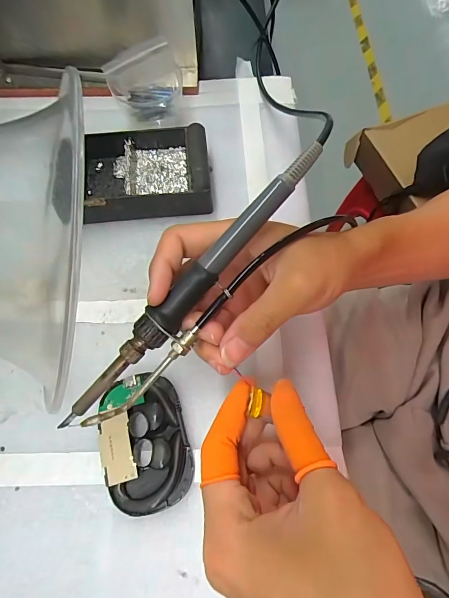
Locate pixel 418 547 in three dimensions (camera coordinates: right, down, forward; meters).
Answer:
(0.174, 0.223, 0.315)

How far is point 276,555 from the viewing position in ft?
0.442

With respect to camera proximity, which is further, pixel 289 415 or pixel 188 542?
pixel 188 542

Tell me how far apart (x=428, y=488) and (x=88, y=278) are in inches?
13.52

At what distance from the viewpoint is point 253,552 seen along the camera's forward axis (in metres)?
0.137

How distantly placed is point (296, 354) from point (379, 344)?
153 mm

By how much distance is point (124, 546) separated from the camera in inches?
8.39

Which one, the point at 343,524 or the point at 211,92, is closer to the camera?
the point at 343,524

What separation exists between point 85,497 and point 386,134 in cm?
73.6

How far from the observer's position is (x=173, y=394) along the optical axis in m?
0.240

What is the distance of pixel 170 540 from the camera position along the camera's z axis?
215 millimetres

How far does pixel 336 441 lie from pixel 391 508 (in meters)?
0.157

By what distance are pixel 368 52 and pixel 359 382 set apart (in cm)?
159.8

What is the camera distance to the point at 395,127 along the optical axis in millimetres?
664

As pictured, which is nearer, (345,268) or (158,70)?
(345,268)

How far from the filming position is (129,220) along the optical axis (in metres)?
0.305

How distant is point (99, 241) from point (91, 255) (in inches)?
0.57

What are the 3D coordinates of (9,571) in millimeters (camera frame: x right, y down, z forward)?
(-129, 164, 211)

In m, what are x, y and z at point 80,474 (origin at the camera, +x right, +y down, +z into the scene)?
(-0.094, 0.115, 0.229)

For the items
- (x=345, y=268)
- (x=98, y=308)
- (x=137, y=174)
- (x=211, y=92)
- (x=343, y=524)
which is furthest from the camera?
(x=211, y=92)

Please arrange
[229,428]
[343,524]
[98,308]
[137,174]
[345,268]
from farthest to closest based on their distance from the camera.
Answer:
[137,174] → [98,308] → [345,268] → [229,428] → [343,524]

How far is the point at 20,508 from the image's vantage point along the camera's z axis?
0.729 feet

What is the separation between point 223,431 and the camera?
176mm
